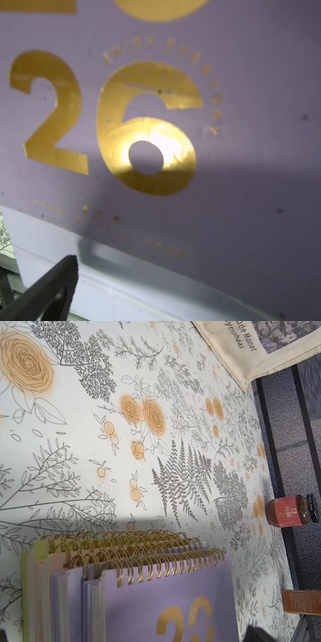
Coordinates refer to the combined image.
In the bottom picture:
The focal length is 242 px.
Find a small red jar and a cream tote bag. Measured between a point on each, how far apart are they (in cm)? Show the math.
Small red jar: pixel (293, 512), depth ≈ 49.7 cm
Cream tote bag: pixel (242, 333), depth ≈ 42.8 cm
Difference in the image plane ≈ 32.9 cm
Depth difference = 49.7 - 42.8 = 6.9 cm
Distance = √(difference in the image plane² + depth difference²) = √(32.9² + 6.9²) = 33.6 cm
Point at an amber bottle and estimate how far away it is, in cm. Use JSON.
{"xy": [313, 603], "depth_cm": 47.7}
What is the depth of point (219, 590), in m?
0.19
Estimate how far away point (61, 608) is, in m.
0.11
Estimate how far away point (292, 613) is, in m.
0.55
